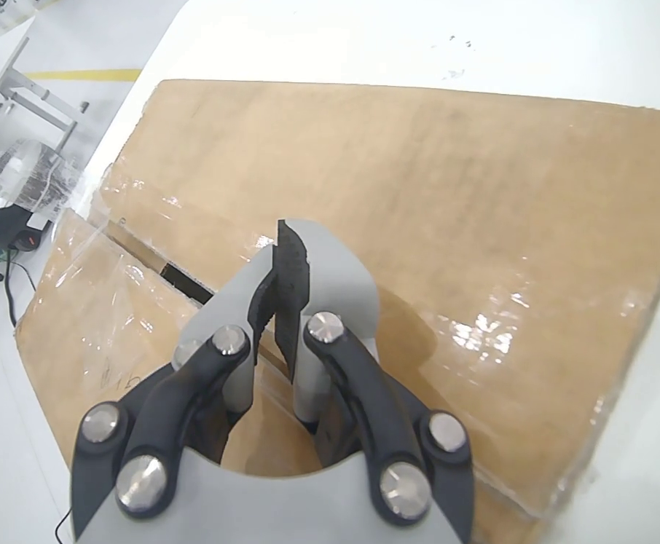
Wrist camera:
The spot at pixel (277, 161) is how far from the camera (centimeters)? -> 16.9 cm
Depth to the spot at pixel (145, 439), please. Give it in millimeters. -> 62 mm
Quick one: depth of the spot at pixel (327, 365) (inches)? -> 3.4 in
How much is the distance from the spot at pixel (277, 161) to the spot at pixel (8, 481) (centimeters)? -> 204.9 cm
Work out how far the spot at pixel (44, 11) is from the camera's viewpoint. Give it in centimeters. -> 391.0 cm
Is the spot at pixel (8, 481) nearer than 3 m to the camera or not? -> yes
